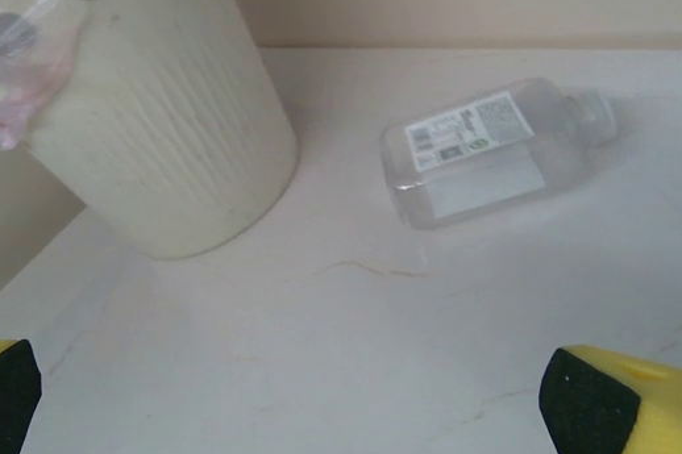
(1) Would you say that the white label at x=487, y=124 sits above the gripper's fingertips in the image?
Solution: Yes
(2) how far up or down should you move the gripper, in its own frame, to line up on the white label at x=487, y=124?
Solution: Down 2.5 inches
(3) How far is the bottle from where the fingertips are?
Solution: 12.5 inches
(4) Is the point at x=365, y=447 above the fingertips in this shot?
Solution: No
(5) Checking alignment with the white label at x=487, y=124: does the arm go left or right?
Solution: Right
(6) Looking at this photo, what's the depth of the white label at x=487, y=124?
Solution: 15.2 inches
